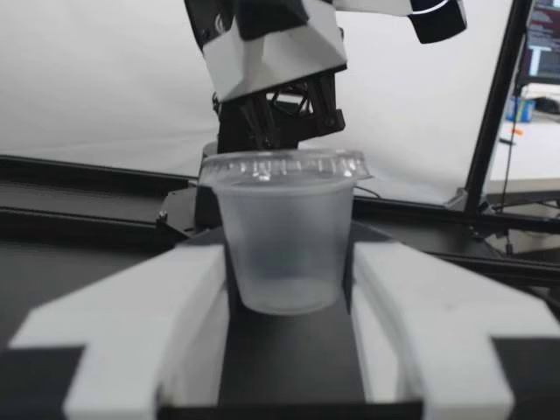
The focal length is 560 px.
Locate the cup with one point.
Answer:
[284,246]

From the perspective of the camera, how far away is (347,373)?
42.7cm

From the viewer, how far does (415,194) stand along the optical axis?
0.833 meters

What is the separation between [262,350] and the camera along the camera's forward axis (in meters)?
0.440

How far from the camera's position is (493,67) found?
2.471 feet

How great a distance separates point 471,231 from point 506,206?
0.313 ft

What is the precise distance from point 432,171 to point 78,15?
0.563 meters

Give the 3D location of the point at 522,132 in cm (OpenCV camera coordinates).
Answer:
(57.9, -19.2, 143.3)

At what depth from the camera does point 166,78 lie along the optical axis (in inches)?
33.97

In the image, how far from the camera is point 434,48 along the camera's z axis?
76.6 cm

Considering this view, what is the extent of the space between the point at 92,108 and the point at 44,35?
0.122m

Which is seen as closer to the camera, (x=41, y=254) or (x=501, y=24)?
(x=41, y=254)

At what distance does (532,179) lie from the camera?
102.3 cm

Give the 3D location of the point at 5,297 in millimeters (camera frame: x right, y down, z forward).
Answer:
(-240, 74, 459)

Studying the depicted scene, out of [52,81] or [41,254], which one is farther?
[52,81]

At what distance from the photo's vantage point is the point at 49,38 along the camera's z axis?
2.648 ft

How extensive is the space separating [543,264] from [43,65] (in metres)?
0.731
